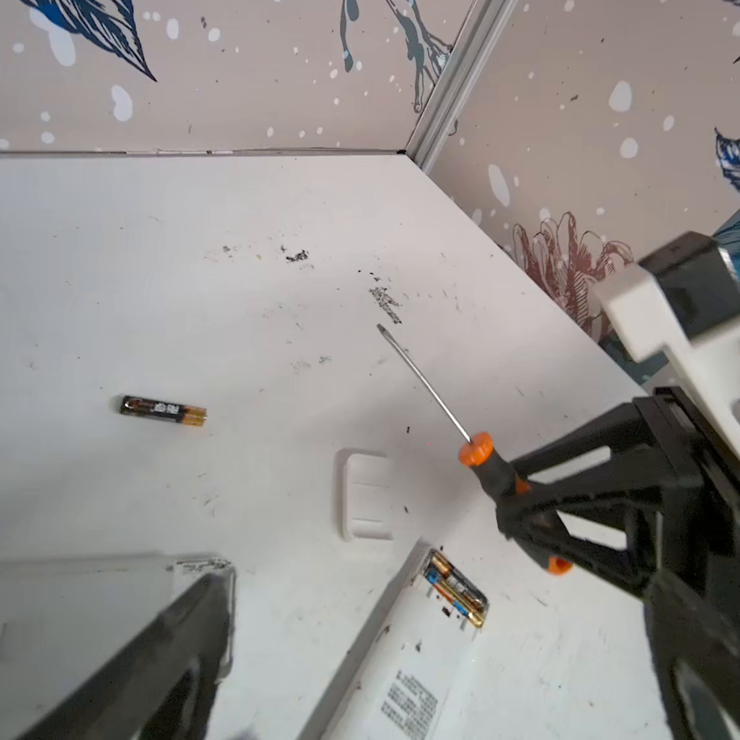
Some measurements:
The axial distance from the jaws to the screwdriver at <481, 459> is 4.3 inches.
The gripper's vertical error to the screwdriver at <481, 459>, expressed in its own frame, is 2.4 inches down.
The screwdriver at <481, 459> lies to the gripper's right.
